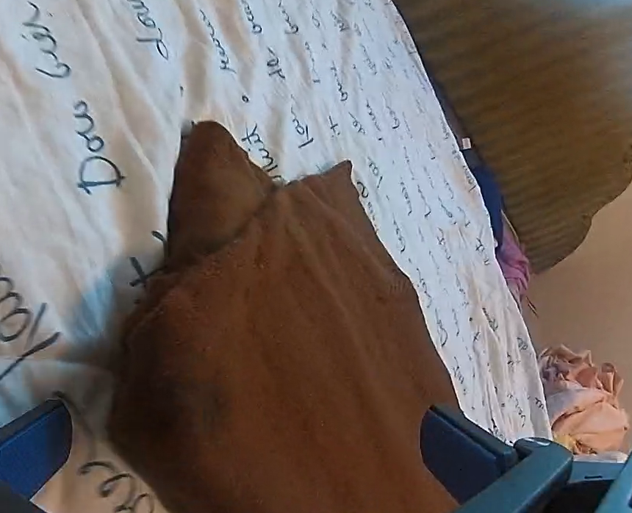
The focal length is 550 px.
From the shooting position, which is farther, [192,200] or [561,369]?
[561,369]

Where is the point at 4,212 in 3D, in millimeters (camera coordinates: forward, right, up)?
(135, -86, 13)

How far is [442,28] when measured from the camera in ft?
4.135

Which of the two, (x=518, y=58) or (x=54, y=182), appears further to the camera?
(x=518, y=58)

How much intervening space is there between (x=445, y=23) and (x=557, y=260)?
1.476 metres

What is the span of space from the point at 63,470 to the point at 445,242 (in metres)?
0.545

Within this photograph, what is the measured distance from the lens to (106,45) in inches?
7.76

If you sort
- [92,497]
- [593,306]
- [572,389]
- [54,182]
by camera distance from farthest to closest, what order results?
1. [593,306]
2. [572,389]
3. [54,182]
4. [92,497]

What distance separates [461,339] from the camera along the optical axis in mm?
578

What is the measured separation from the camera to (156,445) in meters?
0.150

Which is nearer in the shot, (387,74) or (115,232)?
(115,232)

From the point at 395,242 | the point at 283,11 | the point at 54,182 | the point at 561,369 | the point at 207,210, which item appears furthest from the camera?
the point at 561,369

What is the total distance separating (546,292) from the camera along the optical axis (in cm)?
239.6

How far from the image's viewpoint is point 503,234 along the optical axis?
127.0 centimetres

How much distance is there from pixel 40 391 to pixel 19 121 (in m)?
0.083

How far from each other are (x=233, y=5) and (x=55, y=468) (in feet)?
0.932

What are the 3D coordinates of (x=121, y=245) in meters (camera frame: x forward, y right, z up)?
(0.176, -0.065, 0.004)

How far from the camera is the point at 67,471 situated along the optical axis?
0.418 ft

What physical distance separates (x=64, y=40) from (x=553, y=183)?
192.1cm

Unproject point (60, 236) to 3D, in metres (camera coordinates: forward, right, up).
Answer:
(0.152, -0.076, 0.007)

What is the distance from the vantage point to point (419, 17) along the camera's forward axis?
4.029 ft

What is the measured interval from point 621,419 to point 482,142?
2.993 ft

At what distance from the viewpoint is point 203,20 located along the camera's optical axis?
27.6 cm
